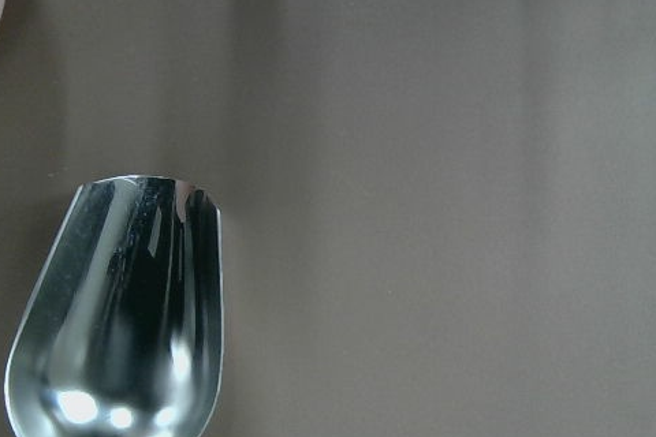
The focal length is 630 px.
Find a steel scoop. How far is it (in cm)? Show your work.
Position in the image: (120, 351)
Edges: (11, 350), (210, 419)
Apparent span = sqrt((210 - 11)^2 + (419 - 350)^2) = 211 px
True span: about 9.8 cm
Distance from the camera = focal length * true span / apparent span = 630 * 9.8 / 211 = 29.3 cm
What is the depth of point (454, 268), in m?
0.334
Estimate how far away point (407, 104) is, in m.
0.330
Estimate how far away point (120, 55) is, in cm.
32.6
